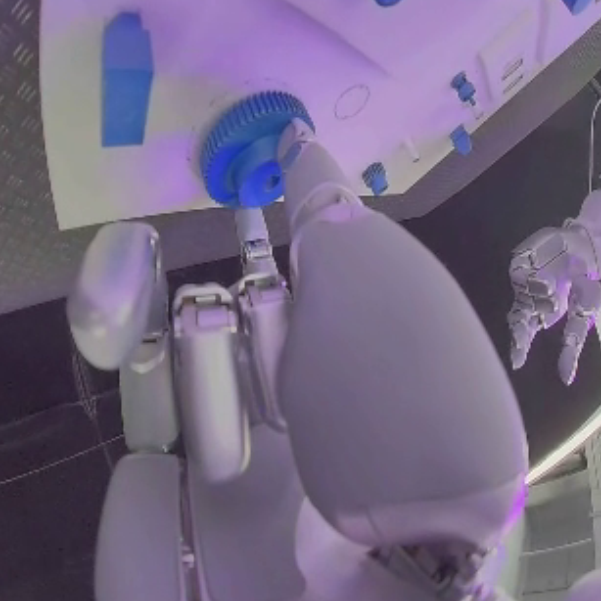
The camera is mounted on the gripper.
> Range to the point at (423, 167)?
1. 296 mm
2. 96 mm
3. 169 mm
1
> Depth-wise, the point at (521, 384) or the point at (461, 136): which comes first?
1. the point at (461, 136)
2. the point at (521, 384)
1
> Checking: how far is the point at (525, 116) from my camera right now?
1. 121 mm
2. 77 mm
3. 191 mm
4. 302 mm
4
